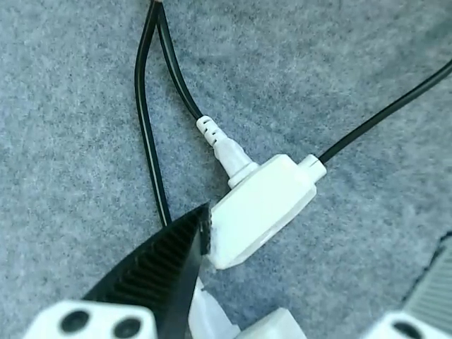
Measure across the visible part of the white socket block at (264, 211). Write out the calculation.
Actual size ~ 2.5 cm
Edge pixels: (240, 183), (280, 229)
Apparent size = sqrt((280 - 240)**2 + (229 - 183)**2) = 61 px
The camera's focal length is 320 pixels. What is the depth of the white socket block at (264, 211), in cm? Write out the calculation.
Distance = focal length * actual size / apparent size = 320 * 2.5 / 61 = 13.1 cm
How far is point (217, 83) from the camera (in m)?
0.177
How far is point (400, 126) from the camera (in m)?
0.153
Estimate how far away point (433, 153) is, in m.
0.148
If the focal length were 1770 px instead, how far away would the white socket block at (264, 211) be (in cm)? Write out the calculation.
Distance = focal length * actual size / apparent size = 1770 * 2.5 / 61 = 72.5 cm
